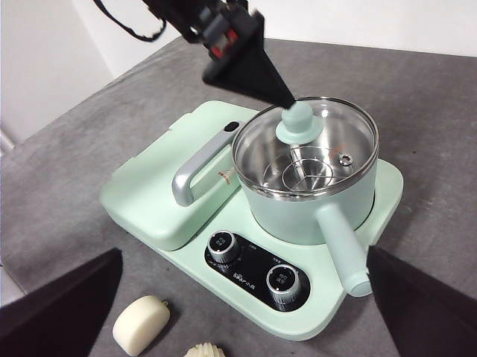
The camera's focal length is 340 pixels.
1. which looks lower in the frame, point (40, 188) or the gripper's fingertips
In the frame, the gripper's fingertips appear lower than point (40, 188).
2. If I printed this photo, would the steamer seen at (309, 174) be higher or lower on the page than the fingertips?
The steamer seen at (309, 174) is higher in the photo.
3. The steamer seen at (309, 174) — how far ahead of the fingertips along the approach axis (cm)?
Something like 24.5 cm.
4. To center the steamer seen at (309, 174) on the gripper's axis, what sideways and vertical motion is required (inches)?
It's 2.8 in right and 2.4 in down in the gripper's frame.
